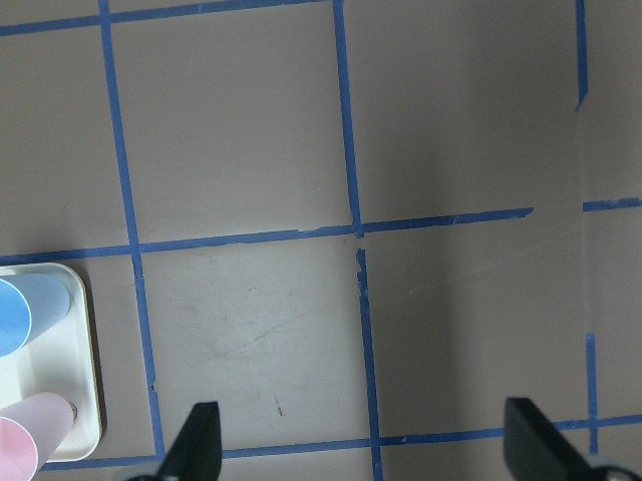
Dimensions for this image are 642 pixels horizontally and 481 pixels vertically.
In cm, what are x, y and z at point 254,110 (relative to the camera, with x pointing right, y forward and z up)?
(-7.2, 48.1, 13.6)

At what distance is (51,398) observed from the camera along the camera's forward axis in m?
0.496

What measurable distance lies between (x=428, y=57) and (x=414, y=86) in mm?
32

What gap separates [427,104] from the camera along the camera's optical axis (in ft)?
1.571

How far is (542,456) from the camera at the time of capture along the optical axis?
0.120 m

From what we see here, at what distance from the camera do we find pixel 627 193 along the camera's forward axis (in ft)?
1.598

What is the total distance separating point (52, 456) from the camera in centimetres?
51.1

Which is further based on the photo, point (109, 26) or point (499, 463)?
point (499, 463)

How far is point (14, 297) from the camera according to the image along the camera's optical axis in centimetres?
42.1

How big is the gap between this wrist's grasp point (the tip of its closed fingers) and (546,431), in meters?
0.060

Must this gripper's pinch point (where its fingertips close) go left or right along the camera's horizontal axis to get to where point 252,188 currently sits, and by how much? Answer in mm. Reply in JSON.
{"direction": "left", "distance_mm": 88}

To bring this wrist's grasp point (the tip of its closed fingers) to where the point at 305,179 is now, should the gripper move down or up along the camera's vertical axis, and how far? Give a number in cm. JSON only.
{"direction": "up", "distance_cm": 12.3}

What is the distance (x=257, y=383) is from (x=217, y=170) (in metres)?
0.234

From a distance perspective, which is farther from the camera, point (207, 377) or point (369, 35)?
point (207, 377)

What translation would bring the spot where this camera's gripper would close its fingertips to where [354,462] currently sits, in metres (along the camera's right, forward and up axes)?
(0.022, 0.357, -0.188)

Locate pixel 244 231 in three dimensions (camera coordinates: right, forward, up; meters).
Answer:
(-0.084, 0.493, 0.011)

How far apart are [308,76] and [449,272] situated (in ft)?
0.828

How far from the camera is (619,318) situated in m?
0.500

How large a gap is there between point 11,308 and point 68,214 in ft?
0.381

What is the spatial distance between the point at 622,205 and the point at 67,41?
60.1 cm

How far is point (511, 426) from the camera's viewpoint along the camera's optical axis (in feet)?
0.461

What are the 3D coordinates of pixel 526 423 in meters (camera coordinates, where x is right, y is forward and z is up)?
(0.057, 0.130, -0.051)

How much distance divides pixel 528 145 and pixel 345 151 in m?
0.189

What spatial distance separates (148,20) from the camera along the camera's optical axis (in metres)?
0.473
